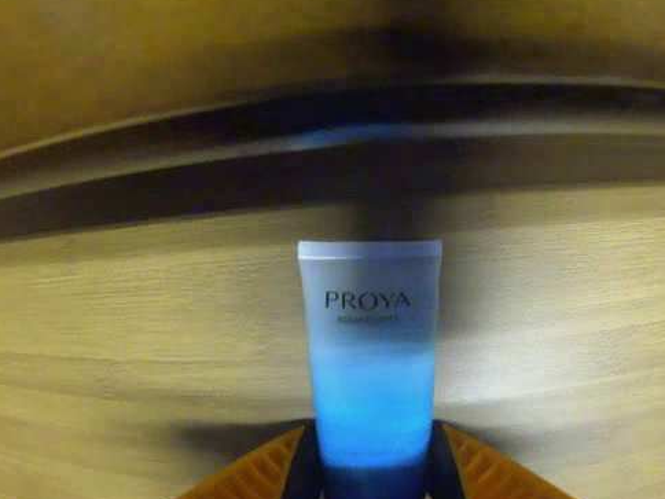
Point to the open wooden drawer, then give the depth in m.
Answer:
(643, 340), 0.131 m

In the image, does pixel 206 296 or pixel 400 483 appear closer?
pixel 400 483

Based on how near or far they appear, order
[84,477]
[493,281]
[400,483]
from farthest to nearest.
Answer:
[84,477], [493,281], [400,483]

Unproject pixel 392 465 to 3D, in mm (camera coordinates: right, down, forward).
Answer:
(16, 73, 118)

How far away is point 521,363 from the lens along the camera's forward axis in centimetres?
13.8

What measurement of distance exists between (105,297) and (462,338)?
0.135 m

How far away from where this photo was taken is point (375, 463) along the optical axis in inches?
4.65

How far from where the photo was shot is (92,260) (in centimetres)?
16.3

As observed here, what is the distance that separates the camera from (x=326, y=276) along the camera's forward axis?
11.3 centimetres

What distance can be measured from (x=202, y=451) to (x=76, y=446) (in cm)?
6.9

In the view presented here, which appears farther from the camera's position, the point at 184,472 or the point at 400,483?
the point at 184,472

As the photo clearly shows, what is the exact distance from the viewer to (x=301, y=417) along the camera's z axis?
14.9 centimetres

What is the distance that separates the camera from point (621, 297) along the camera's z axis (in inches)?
5.26

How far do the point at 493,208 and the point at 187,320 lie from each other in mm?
116

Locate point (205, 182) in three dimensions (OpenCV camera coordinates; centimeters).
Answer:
(-4.6, -2.8, 15.6)

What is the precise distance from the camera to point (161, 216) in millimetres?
158

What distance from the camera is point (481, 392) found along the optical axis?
140 millimetres

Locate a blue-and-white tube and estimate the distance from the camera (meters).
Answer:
(370,367), 0.114 meters
